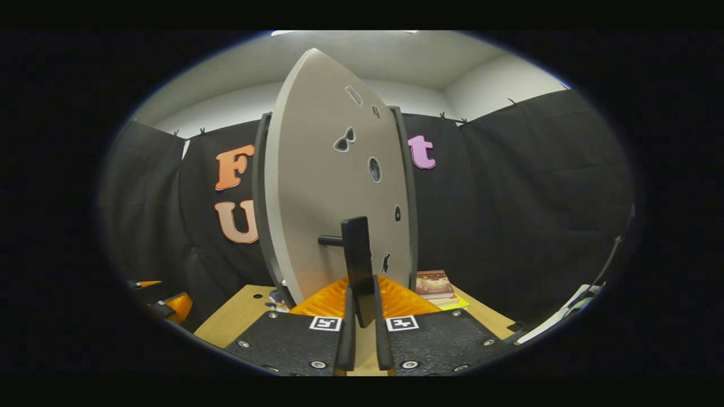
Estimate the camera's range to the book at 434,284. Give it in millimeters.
I'd say 624 millimeters.

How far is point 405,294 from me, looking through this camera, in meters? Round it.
0.11 meters.

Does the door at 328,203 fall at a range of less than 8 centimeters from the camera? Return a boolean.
false

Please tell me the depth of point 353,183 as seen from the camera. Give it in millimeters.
Maybe 197 millimeters.

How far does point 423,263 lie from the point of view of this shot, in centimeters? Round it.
Looks like 101 centimeters.

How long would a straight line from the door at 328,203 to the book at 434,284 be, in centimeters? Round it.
That's roughly 67 centimeters.

